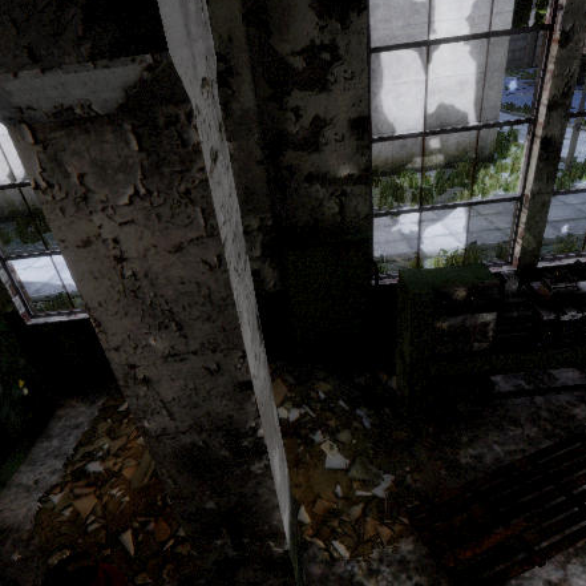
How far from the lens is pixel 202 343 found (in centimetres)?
164

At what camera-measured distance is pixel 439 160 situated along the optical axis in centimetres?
1436

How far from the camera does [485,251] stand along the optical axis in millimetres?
8346

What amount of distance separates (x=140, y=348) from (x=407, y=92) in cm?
1393

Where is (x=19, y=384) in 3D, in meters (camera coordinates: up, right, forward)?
(-1.08, -3.16, 4.85)

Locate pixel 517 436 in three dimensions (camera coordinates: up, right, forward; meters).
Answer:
(-1.45, 2.25, 4.09)

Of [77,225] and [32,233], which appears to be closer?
[77,225]

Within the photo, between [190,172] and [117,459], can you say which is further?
[117,459]

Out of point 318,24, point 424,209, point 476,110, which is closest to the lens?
point 318,24

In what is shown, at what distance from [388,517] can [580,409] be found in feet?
8.05

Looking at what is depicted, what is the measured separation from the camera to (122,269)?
1501mm

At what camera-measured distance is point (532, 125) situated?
4563mm

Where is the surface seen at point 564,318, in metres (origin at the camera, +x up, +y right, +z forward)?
(-0.24, 2.41, 3.75)

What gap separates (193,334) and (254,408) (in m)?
0.44

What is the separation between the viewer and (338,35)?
4.09 meters

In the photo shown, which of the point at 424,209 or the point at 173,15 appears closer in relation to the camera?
the point at 173,15

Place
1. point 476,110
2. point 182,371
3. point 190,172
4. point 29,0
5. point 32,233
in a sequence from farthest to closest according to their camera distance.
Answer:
point 476,110
point 32,233
point 182,371
point 190,172
point 29,0

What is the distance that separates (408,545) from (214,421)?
240cm

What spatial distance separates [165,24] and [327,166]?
3.59 metres

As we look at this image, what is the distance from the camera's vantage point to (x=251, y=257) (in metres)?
4.74

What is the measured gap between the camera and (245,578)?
240cm

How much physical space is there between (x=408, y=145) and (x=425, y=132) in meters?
10.3

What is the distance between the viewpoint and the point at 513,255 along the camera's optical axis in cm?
516
